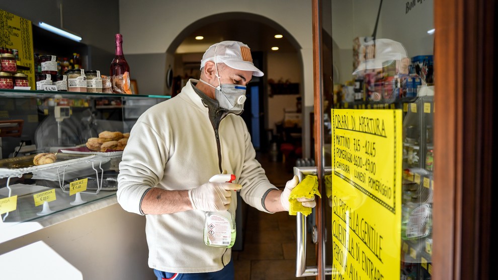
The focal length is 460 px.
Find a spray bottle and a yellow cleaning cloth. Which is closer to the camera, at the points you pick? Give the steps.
Spray bottle: pixel (220, 221), depth: about 177.6 cm
Yellow cleaning cloth: pixel (303, 192), depth: about 144.9 cm
Compare the depths: 144.9 < 177.6
Answer: yellow cleaning cloth
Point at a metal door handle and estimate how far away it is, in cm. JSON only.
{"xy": [304, 233], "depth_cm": 153.4}
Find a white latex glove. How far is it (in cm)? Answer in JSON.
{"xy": [212, 196], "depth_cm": 160.6}
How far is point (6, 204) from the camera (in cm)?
172.4
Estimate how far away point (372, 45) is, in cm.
124.6
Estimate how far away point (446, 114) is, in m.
0.872
